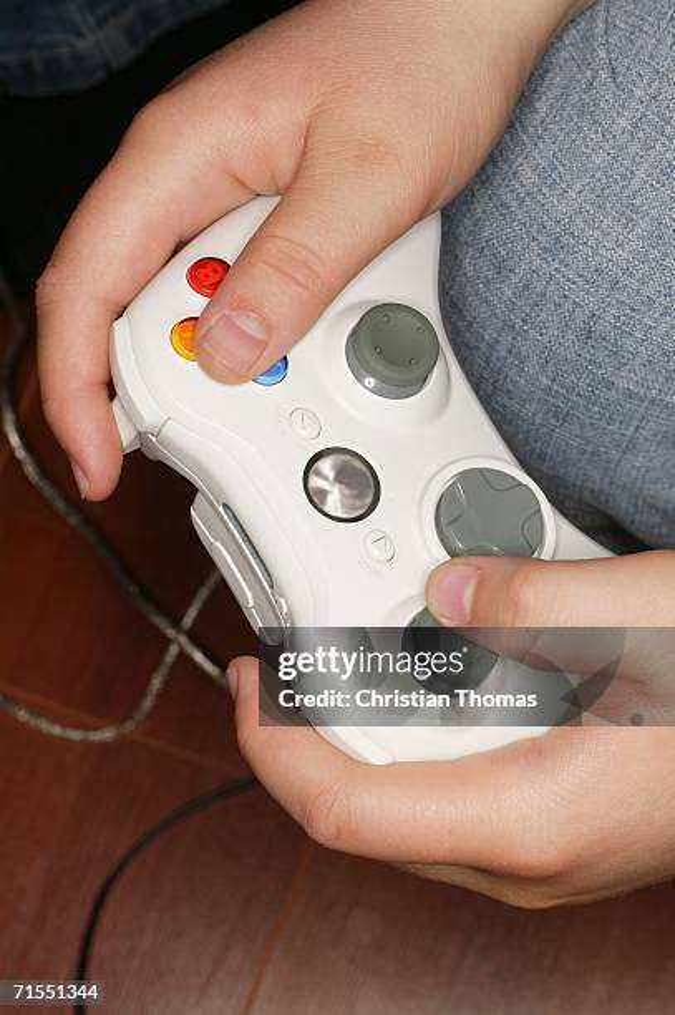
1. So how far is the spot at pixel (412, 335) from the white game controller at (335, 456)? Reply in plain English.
Around 3.7 centimeters, point to point.
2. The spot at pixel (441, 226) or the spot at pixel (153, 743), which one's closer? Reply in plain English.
I'd say the spot at pixel (441, 226).
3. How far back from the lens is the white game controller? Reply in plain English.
Close to 41.8 centimeters.
